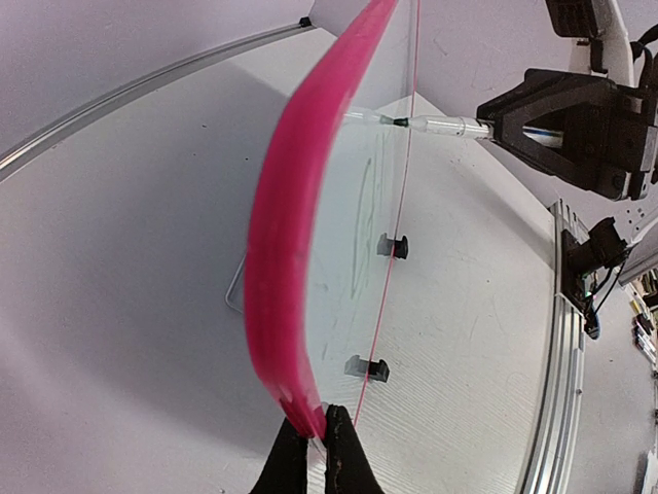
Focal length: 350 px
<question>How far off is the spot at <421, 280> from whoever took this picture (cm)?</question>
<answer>About 41.9cm from the camera.</answer>
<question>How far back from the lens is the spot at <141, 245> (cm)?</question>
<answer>30.1cm.</answer>
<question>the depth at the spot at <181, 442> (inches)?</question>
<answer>Approximately 9.1in.</answer>
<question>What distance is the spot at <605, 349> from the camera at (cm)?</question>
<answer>The camera is 52.9cm from the spot at <605, 349>.</answer>
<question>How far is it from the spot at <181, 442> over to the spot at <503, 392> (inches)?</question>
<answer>approx 14.9in</answer>
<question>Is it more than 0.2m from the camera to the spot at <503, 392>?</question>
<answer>Yes.</answer>
